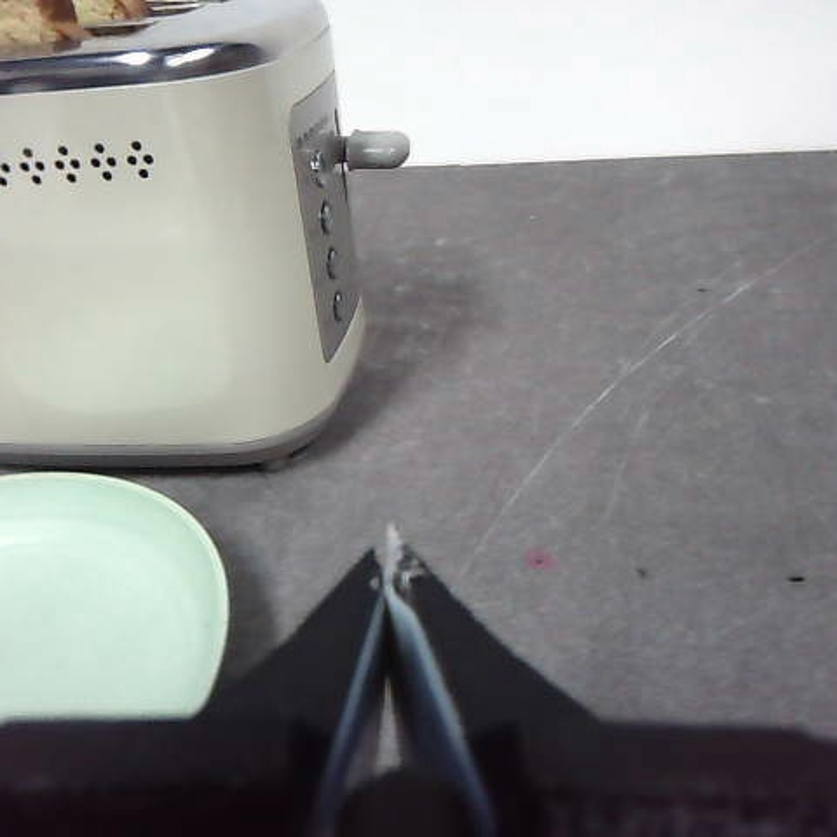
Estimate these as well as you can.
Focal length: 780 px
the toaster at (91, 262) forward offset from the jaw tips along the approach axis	0.187 m.
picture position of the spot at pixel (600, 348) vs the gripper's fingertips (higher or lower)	Higher.
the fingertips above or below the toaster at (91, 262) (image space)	Below.
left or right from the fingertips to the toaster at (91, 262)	Left.
